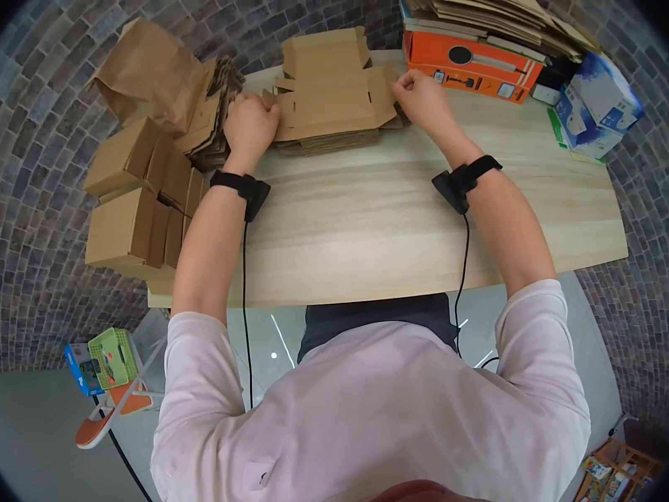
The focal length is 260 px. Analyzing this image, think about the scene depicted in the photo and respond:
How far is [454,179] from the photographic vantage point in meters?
0.322

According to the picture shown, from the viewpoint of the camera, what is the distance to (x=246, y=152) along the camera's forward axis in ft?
1.125

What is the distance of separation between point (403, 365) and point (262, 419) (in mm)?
192

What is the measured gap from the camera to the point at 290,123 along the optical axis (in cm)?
43.0

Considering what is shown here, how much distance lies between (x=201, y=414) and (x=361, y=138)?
0.475 m

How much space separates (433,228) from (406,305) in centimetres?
17.7

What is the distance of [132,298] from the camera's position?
1062mm

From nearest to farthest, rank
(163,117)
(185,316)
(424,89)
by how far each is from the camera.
(185,316) → (424,89) → (163,117)

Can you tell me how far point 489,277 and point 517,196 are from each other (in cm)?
15.7

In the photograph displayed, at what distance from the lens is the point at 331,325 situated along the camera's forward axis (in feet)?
1.798

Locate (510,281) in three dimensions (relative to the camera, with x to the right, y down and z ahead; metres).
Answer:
(0.229, 0.039, 0.277)

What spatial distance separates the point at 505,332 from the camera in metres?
0.255

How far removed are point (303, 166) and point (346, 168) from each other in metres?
0.080

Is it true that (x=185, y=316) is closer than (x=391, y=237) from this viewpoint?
Yes

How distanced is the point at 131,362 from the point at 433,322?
1.126 metres

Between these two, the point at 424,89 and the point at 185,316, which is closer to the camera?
the point at 185,316

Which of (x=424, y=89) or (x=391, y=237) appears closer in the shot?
(x=424, y=89)

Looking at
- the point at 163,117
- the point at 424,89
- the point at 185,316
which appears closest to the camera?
the point at 185,316

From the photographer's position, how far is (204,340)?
0.252 metres

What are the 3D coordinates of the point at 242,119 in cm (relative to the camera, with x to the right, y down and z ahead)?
(-14.0, -20.3, 34.3)

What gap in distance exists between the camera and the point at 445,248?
1.339 ft

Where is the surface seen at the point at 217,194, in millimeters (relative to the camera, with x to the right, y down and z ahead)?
(-157, -77, 318)

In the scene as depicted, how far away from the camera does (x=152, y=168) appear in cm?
30.4
